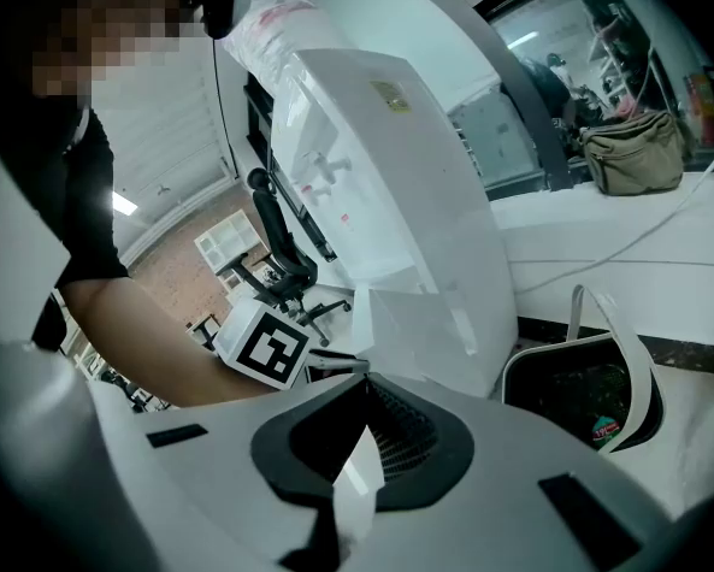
At what distance from the camera does the dispenser at x=391, y=184 appear? Reply in plain English. -> That's 21.3cm.
distance the spot at pixel x=354, y=151 and the dispenser at x=391, y=184
Reply in plain English. -> Estimated: 6.7cm.
Which object lies further away from the lens, the spot at pixel x=450, y=161 or the spot at pixel x=479, y=287? Reply in plain English. -> Probably the spot at pixel x=479, y=287.
